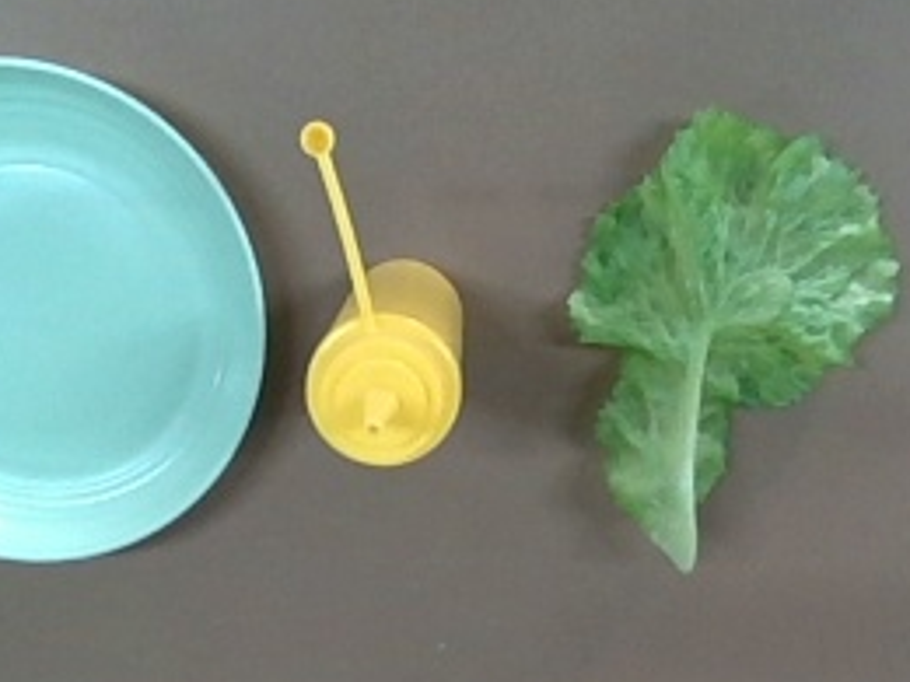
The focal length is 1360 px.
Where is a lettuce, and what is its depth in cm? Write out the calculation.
Location: (736, 274)
Endpoints: (603, 445), (829, 156)
Size in the image = √((829 - 603)² + (445 - 156)²) = 367 px
True size ≈ 14.0 cm
Distance from the camera = focal length × true size / size in the image = 1360 × 14.0 / 367 = 51.9 cm
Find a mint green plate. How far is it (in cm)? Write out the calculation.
Location: (15, 274)
Endpoints: (17, 61), (17, 557)
Size in the image = 557 - 61 = 496 px
True size ≈ 19.8 cm
Distance from the camera = focal length × true size / size in the image = 1360 × 19.8 / 496 = 54.3 cm
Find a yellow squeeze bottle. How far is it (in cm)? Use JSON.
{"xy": [386, 361], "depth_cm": 40.5}
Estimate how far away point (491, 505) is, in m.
0.57
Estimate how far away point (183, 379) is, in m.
0.55
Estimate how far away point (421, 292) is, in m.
0.49
